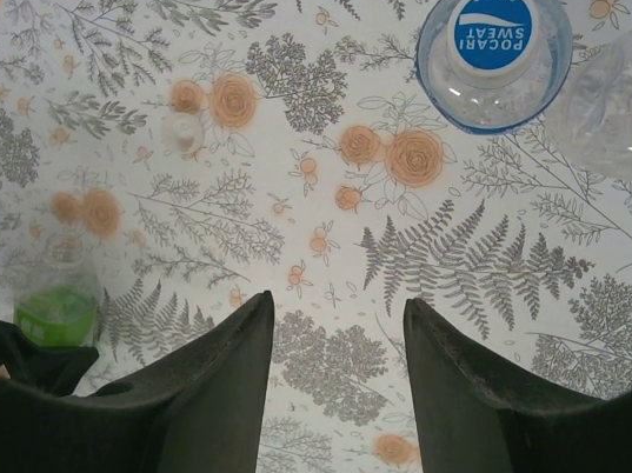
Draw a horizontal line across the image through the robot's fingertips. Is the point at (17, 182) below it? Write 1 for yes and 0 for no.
0

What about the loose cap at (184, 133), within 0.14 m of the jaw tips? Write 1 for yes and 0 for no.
0

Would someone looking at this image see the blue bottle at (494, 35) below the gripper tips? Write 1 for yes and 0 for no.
0

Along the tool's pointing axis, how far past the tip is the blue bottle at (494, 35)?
67 mm

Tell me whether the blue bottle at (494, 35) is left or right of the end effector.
right

